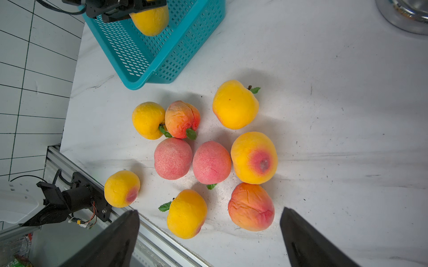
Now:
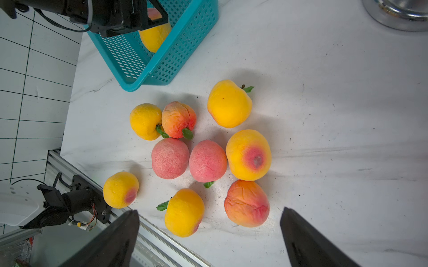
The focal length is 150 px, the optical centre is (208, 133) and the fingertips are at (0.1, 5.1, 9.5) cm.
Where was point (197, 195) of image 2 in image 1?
[200, 196]
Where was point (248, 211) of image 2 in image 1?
[253, 215]
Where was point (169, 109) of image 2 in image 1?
[172, 108]
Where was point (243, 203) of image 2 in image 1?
[248, 206]
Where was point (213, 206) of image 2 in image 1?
[215, 207]
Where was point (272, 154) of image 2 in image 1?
[278, 158]
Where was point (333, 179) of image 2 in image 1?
[340, 185]
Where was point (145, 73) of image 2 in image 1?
[150, 71]
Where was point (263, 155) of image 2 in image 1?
[270, 159]
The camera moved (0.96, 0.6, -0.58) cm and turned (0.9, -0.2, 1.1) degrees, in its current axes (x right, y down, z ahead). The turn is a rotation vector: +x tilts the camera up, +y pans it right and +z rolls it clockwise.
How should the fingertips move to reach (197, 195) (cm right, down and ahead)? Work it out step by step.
Same point in image 1: (200, 196)
Lens distortion: small
Corrected for the turn = (200, 196) rotated by (-0.9, 0.2, -1.1) degrees = (202, 199)
Disparity in x = 202 − 197 = 5 px, too small to triangulate
Depth ≈ 30.7 cm
Right of the camera ≈ -2.2 cm
Down from the camera ≈ 11.8 cm
Offset = (right, down, depth) − fingertips = (-2.2, 11.8, 30.7) − (0.1, 5.1, 9.5) = (-2.3, 6.7, 21.2) cm
Would the fingertips close on that exact spot? no
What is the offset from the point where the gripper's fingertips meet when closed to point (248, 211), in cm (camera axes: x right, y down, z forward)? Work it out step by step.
Same point in image 1: (253, 215)
Lens distortion: small
Corrected for the turn = (253, 215) rotated by (-0.9, 0.2, -1.1) degrees = (256, 217)
Disparity in x = 256 − 248 = 8 px, too small to triangulate
Depth ≈ 22.3 cm
Right of the camera ≈ 6.0 cm
Down from the camera ≈ 10.9 cm
Offset = (right, down, depth) − fingertips = (6.0, 10.9, 22.3) − (0.1, 5.1, 9.5) = (5.9, 5.8, 12.8) cm
Would the fingertips close on that exact spot? no
